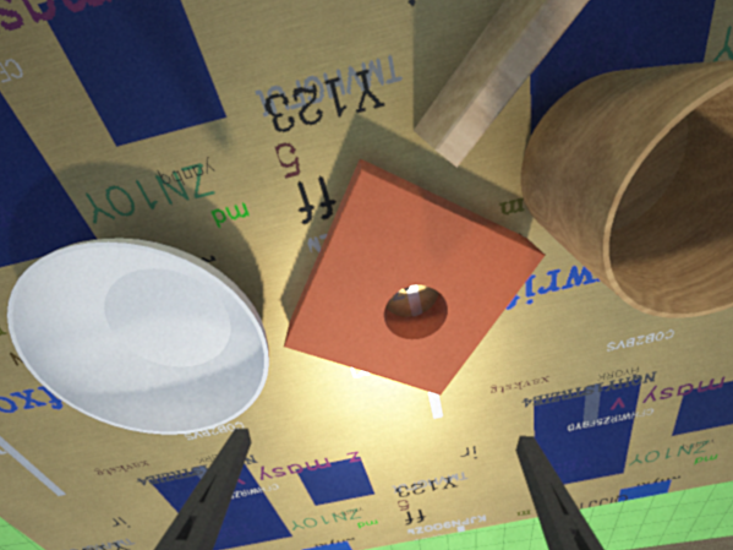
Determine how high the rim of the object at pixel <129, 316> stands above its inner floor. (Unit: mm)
27 millimeters
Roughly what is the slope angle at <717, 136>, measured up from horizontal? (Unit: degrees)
87 deg
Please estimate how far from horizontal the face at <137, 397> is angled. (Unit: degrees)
47 deg
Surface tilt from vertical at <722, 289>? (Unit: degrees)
1 deg
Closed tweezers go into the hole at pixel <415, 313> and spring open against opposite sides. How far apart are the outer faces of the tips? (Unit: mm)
32 millimeters
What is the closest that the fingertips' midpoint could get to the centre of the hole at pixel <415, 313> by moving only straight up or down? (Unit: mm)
23 millimeters
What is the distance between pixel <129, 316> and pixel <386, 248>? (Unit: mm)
144 millimeters
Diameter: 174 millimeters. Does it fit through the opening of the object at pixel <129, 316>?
no
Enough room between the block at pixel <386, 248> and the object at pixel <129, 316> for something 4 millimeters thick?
yes
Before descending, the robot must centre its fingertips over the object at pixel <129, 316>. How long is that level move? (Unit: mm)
109 millimeters
